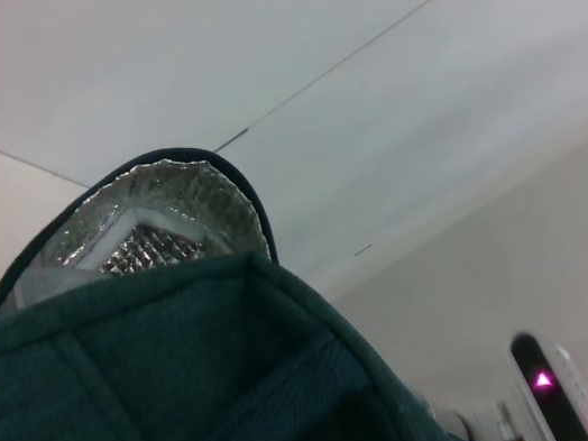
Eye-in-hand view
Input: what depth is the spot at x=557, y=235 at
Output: 1.70 m
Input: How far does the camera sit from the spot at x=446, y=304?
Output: 1.74 m
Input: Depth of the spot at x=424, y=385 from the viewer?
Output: 1.72 m
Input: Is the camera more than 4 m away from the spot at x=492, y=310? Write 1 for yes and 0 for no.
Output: 0
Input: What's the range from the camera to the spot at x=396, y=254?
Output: 1.69 m
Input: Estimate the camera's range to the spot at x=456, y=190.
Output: 1.42 m
